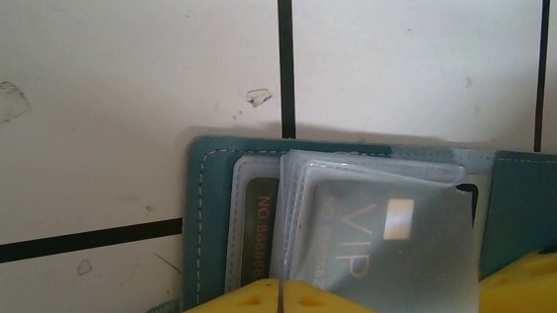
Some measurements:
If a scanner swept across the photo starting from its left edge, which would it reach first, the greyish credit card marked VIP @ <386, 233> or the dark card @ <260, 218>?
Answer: the dark card
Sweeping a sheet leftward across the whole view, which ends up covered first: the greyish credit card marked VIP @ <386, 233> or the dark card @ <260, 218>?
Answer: the greyish credit card marked VIP
